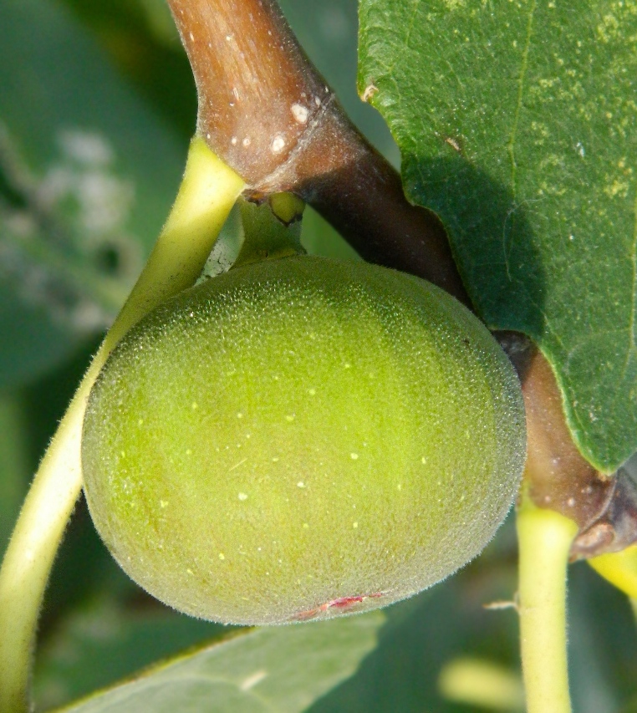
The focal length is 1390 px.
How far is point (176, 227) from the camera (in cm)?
14.3
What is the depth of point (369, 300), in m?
0.134
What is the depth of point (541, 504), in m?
0.157
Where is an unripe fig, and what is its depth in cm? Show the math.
Position in the image: (303, 440)
Endpoints: (85, 481), (520, 404)
Span in pixels = √((520 - 85)² + (481 - 404)²) = 442 px
Real span ≈ 4.2 cm
Depth = focal length × real span / span in pixels = 1390 × 4.2 / 442 = 13.2 cm
